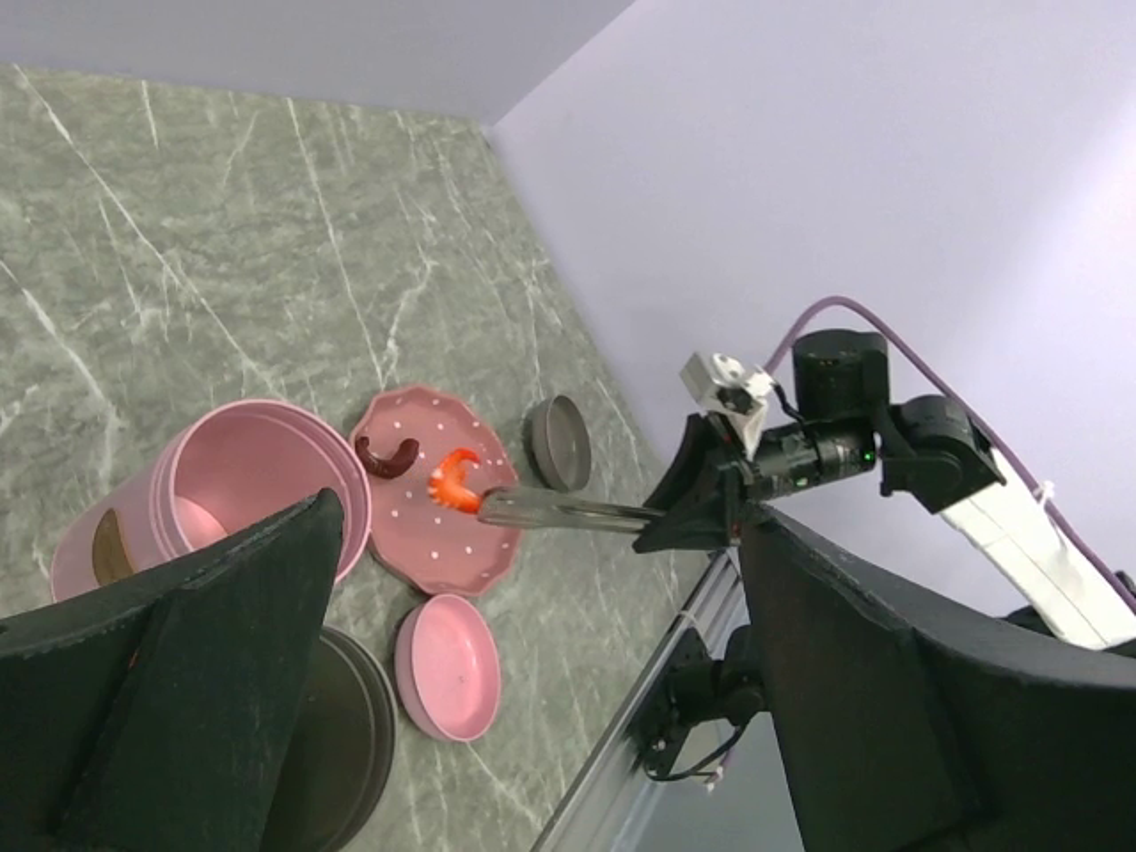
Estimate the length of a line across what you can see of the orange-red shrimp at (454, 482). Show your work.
Physical size: about 4.2 cm
Edges: (454, 449), (454, 508)
Size in the image = 508 - 449 = 59 px
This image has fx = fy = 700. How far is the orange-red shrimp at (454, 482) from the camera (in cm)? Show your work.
Distance from the camera = focal length * physical size / size in the image = 700 * 4.2 / 59 = 49.8 cm
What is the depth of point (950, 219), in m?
0.786
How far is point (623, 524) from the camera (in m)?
0.573
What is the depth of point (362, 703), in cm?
34.7
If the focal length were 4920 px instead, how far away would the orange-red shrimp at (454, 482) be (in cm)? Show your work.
Distance from the camera = focal length * physical size / size in the image = 4920 * 4.2 / 59 = 350.2 cm
